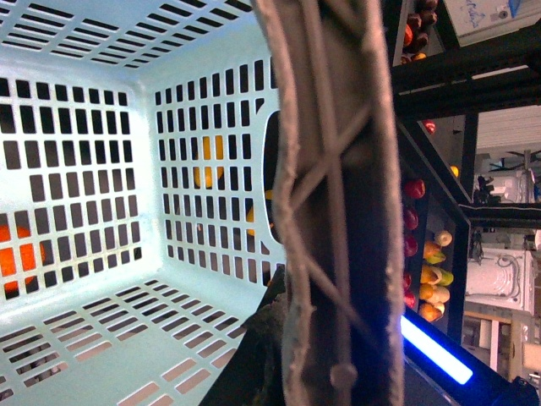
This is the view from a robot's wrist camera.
[request] From the camera's point of view, is the spot at (29, 158) more than 41 centimeters away? Write 1 for yes and 0 for no.
[reply] 0
[request] Depth to the spot at (226, 199), please. (Unit: centimeters) Just the number.
[reply] 29.8
[request] For this image, determine the depth of the spot at (226, 310). (Unit: centimeters) Just the number.
[reply] 29.8
[request] What's the distance from my viewpoint to the spot at (172, 40)? (Unit: centimeters) Just the number.
[reply] 25.6
[request] Guess how far the spot at (177, 167) is from the lens. (Unit: centimeters) Just the number.
[reply] 32.8
[request] Kindly provide the distance between the spot at (226, 310) and the spot at (221, 293). (Unit: centimeters) Just the number.
[reply] 2.1
